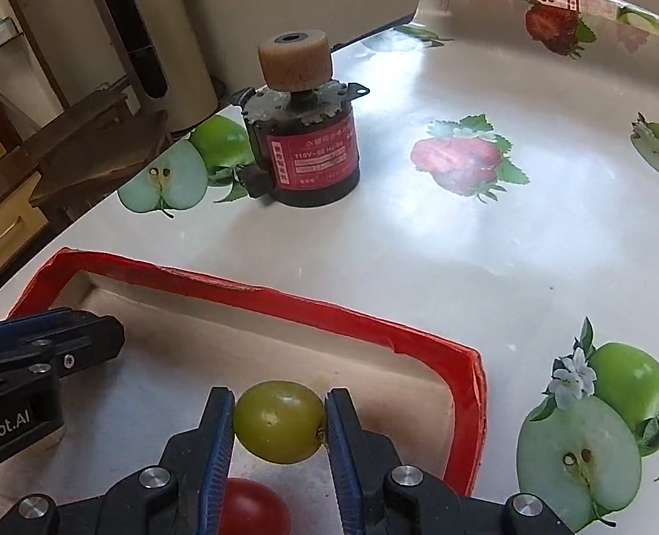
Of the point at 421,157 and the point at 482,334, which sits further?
the point at 421,157

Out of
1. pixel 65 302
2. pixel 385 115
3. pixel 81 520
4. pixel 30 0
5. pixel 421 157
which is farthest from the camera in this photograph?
pixel 30 0

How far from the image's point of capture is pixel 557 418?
0.14 meters

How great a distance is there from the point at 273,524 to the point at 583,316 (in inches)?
6.12

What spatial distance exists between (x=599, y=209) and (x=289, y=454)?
21.4 cm

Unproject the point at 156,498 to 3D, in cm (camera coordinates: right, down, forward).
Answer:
(-3.1, 4.4, 6.3)

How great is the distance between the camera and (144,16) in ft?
4.33

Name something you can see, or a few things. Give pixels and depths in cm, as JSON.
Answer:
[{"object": "green grape", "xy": [280, 420], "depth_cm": 10.6}, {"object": "red tomato", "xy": [250, 525], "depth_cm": 9.9}]

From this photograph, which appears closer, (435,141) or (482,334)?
(482,334)

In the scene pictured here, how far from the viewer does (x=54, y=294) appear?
0.579 feet

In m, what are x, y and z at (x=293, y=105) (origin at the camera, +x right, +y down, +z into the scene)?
(-0.016, -0.081, 0.192)

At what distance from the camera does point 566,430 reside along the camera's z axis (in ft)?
0.43

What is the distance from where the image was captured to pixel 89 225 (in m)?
0.21

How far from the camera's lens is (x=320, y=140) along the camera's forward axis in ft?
0.64

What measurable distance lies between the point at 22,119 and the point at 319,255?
196.0 centimetres

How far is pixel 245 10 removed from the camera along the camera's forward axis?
1.49 metres

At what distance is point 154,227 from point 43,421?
0.16 m

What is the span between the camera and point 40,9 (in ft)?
4.06
